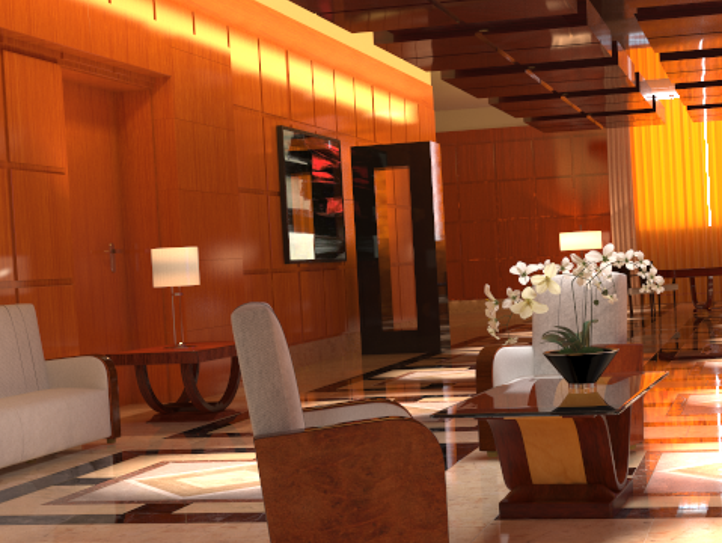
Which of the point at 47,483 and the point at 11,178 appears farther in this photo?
the point at 11,178

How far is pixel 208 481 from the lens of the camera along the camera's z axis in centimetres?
694

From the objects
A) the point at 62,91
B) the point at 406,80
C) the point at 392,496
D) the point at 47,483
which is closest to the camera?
the point at 392,496

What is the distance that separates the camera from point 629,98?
1914 centimetres

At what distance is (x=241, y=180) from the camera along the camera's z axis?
1319 centimetres

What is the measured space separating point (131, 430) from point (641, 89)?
1129 cm

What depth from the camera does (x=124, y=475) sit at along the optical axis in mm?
7351

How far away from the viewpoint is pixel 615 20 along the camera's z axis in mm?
17695

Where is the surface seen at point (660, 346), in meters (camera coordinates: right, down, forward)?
(3.35, 0.83, 14.68)

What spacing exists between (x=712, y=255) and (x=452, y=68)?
1224 centimetres

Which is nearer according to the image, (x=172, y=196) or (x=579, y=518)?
(x=579, y=518)

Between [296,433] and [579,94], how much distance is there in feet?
50.3

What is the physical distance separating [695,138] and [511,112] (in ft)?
23.6

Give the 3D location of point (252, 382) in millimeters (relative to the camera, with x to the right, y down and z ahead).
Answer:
(-326, 337, 4090)

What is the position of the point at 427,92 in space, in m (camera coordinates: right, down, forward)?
(1.03, -2.76, 20.70)

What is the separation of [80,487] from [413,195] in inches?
365

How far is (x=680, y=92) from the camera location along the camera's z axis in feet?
61.2

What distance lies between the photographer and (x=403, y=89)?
19315 millimetres

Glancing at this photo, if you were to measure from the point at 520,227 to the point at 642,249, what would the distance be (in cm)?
254

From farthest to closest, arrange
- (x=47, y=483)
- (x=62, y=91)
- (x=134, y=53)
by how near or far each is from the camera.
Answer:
(x=134, y=53) → (x=62, y=91) → (x=47, y=483)

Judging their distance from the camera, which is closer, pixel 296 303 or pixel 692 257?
pixel 296 303

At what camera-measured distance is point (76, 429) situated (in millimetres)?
8277

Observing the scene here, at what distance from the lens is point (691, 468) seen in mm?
6369
